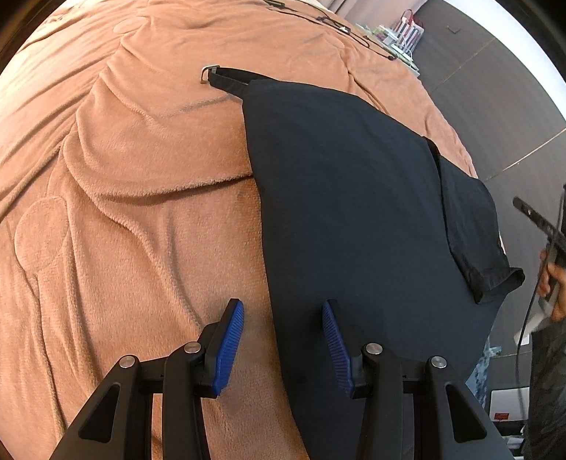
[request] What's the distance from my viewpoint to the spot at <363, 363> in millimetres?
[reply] about 66 millimeters
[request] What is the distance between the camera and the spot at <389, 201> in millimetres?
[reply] about 161 millimeters
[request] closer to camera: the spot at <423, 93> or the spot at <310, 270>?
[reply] the spot at <310, 270>
